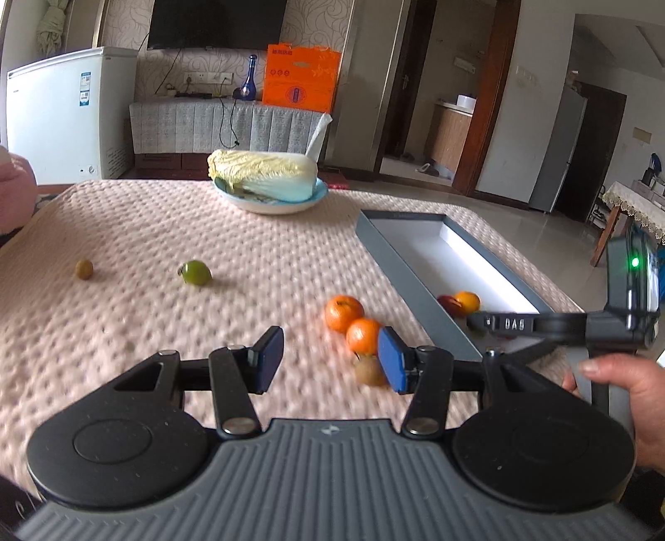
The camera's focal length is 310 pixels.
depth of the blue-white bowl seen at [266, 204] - 45.9 centimetres
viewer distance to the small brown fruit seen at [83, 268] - 27.0 centimetres
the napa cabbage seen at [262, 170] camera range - 48.8 centimetres
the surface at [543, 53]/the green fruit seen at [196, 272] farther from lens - The surface at [543, 53]
